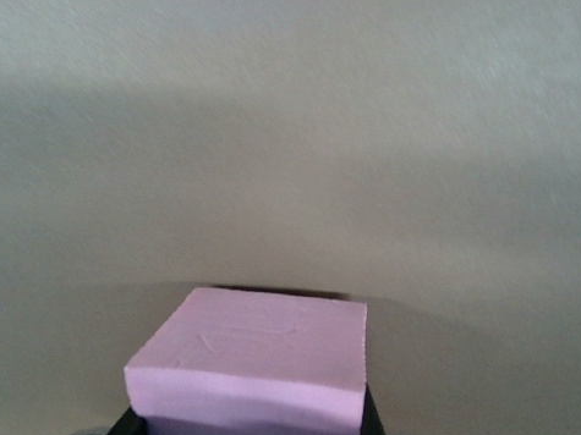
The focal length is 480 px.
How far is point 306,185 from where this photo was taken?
17.1cm

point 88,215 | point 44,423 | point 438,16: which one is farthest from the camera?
point 44,423

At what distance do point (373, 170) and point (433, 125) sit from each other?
0.025 metres

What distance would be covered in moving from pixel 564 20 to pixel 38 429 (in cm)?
25.7

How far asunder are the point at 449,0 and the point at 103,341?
179 millimetres

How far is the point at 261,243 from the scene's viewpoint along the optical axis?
0.177 m

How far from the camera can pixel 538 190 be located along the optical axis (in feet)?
0.542

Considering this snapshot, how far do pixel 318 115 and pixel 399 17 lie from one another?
0.132 feet

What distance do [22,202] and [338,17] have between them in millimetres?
133

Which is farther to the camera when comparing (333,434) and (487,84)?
(487,84)

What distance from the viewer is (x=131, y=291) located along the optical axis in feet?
0.605

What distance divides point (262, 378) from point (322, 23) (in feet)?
0.372

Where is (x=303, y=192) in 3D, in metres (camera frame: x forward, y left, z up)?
(0.171, -0.005, 0.009)

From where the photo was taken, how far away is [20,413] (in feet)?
0.661

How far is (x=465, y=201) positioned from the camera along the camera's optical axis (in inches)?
6.62

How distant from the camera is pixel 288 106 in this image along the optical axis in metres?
0.165

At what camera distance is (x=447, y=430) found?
0.622 feet

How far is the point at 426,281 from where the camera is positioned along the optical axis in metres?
0.176

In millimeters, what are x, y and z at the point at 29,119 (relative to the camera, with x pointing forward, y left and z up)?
(172, 94, 36)

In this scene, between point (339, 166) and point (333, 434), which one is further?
point (339, 166)

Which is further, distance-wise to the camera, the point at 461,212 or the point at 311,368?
the point at 461,212

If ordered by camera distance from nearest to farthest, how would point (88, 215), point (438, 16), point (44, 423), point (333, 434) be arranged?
point (333, 434), point (438, 16), point (88, 215), point (44, 423)

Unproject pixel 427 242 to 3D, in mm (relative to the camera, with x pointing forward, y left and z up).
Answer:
(172, -50, -9)
